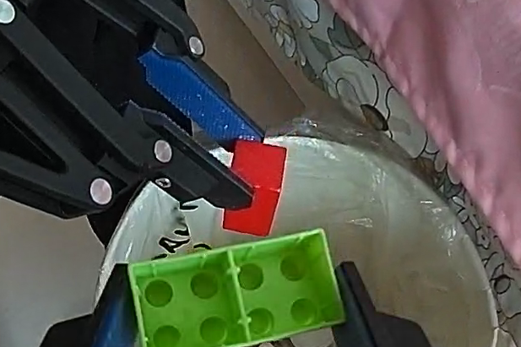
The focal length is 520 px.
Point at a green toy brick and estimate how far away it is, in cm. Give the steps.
Pixel: (198, 302)
Edge pixels: (137, 315), (334, 277)
Size in pixels = sqrt((334 - 137)^2 + (315 - 277)^2) = 201 px
Actual size ≈ 4.3 cm
Depth = focal length * actual size / size in pixels = 520 * 4.3 / 201 = 11.1 cm
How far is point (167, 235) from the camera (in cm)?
38.5
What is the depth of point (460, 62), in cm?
19.5
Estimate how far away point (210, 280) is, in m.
0.110
